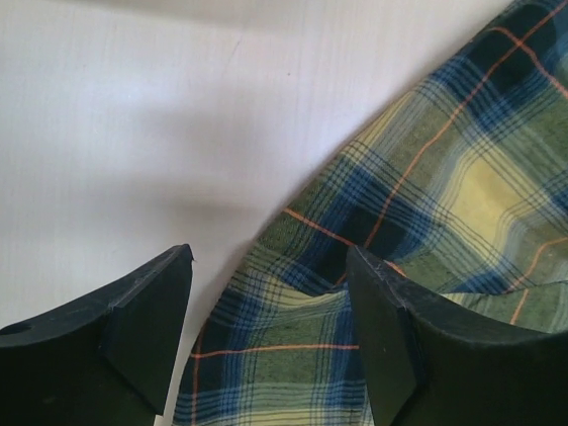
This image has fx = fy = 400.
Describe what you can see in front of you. A piece of plaid fabric in dark blue, green and yellow with thin orange lines lies on a pale, plain surface. It covers much of the right side of the view and runs down to the bottom. Two black gripper fingers reach in from the lower corners.
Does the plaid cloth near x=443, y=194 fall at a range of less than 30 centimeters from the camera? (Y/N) Y
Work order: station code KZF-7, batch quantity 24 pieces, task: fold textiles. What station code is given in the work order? KZF-7
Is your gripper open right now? Yes, it's open.
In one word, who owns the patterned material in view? Unknown
